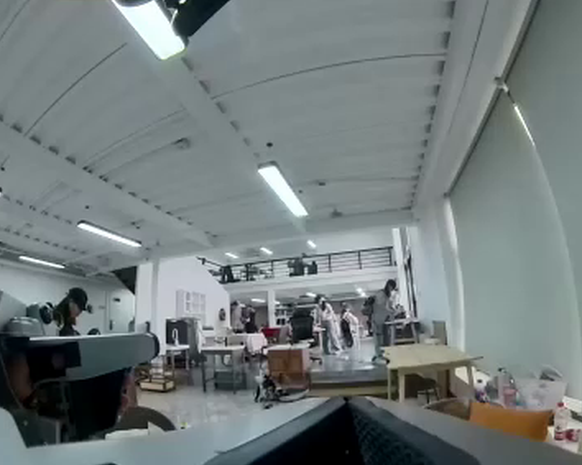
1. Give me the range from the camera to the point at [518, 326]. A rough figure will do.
I'd say 123cm.
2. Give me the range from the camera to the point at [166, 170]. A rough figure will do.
I'd say 289cm.
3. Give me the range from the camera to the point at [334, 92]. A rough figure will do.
I'd say 192cm.
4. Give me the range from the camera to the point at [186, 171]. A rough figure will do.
I'd say 296cm.
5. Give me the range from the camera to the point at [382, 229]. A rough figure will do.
I'd say 406cm.
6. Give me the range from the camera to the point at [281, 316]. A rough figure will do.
I'd say 559cm.
